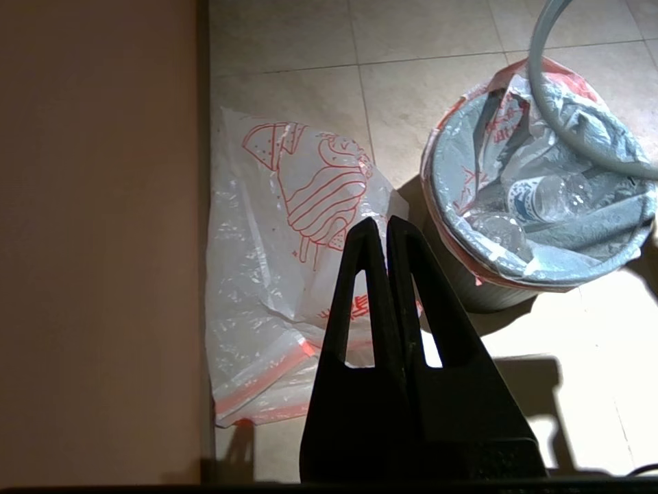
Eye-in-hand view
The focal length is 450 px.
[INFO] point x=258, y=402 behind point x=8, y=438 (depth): 398 millimetres.
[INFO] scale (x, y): Can't see any scale.
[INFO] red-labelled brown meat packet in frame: Nope.
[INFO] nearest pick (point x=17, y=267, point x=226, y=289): Point x=17, y=267.
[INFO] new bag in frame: Yep.
